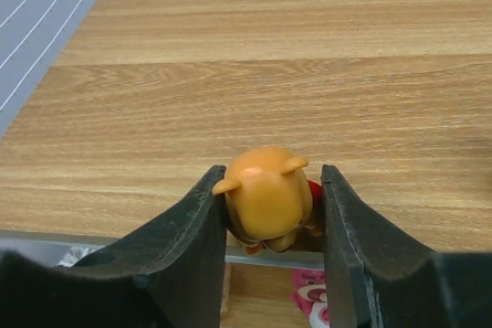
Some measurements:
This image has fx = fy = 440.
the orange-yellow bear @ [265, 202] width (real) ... 2.5 cm
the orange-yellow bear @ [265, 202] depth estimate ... 12.0 cm
